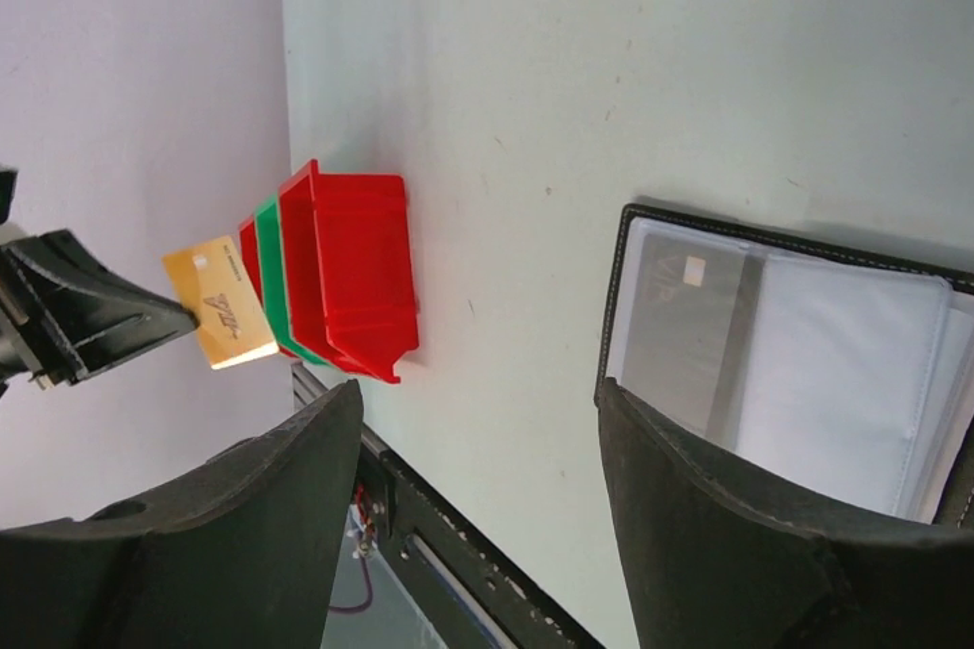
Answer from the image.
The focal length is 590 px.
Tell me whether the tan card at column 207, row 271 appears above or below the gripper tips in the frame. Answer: In the frame, the tan card at column 207, row 271 is above the gripper tips.
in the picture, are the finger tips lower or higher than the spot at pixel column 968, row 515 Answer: In the picture, the finger tips appear higher than the spot at pixel column 968, row 515.
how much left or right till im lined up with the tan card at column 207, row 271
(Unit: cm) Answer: 18.5 cm to the left, roughly.
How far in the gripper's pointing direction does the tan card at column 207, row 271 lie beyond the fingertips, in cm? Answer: Close to 19.4 cm.
